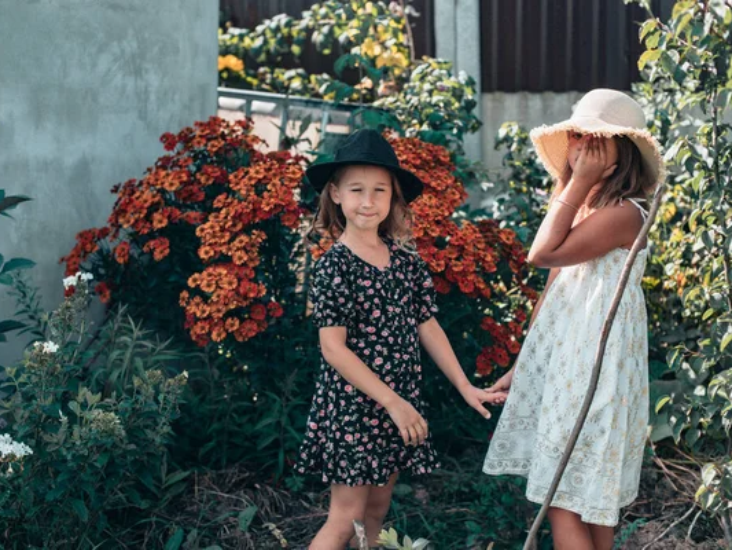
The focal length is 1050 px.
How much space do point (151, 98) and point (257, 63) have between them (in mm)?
2734

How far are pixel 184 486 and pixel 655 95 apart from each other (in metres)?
2.94

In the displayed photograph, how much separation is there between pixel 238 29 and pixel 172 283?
3238 mm

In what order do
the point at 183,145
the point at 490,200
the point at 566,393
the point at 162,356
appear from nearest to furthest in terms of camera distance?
the point at 566,393 → the point at 162,356 → the point at 183,145 → the point at 490,200

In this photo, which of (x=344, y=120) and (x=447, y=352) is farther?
(x=344, y=120)

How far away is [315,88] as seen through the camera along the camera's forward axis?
253 inches

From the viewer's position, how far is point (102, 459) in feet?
9.37

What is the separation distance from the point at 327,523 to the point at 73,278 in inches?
47.1

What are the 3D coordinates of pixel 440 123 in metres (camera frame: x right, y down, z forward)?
(0.34, -0.69, 4.76)

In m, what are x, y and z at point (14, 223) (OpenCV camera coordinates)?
(-1.31, -0.19, 3.89)

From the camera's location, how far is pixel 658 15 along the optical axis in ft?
19.5

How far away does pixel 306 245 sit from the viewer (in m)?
3.67

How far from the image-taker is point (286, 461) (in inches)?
149

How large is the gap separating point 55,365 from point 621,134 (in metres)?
1.64

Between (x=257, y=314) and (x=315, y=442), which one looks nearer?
(x=315, y=442)

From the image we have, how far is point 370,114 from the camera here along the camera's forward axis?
15.3 feet

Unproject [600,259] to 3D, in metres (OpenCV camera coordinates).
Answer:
(0.61, -0.04, 2.75)

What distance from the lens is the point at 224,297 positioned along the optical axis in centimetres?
362

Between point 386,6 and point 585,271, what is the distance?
14.4 ft

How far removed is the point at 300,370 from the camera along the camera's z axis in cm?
380

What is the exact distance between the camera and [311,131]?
5664 mm

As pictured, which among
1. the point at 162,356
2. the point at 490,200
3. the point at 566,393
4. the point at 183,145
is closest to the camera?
the point at 566,393

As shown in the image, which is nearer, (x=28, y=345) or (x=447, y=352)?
(x=447, y=352)
